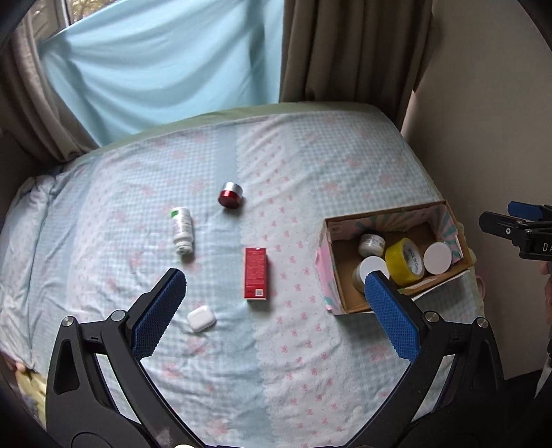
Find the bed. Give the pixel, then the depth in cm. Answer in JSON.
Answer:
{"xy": [311, 345], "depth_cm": 35.8}

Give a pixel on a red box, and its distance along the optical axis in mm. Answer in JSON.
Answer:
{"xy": [255, 273], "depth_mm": 406}

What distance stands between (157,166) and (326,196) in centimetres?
54.6

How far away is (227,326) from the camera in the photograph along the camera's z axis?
1.261 feet

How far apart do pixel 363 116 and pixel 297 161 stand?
0.386m

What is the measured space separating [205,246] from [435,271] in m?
0.531

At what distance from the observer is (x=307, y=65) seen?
660 mm

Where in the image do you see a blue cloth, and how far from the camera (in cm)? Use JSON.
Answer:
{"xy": [166, 62], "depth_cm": 69.2}

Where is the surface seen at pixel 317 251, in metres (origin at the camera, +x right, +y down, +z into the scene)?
(0.088, 0.084, 0.438)

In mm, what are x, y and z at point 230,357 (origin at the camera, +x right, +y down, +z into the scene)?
(-91, 294, 348)

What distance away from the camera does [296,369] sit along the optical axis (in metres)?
0.331

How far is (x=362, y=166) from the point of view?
0.592 metres

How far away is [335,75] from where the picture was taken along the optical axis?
2.266 feet

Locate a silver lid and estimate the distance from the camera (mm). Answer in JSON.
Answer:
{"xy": [233, 187], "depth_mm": 512}

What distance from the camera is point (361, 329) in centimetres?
36.5

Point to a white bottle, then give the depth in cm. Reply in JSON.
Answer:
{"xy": [181, 230], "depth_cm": 46.3}

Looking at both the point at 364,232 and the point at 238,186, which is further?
the point at 238,186

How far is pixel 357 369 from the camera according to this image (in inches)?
12.52

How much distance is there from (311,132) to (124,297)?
0.758 metres

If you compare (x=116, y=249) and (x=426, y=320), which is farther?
(x=116, y=249)

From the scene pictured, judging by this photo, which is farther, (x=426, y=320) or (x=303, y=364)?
(x=303, y=364)

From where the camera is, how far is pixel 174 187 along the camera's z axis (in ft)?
1.888

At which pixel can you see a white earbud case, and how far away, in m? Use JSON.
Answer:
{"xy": [201, 317], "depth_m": 0.384}
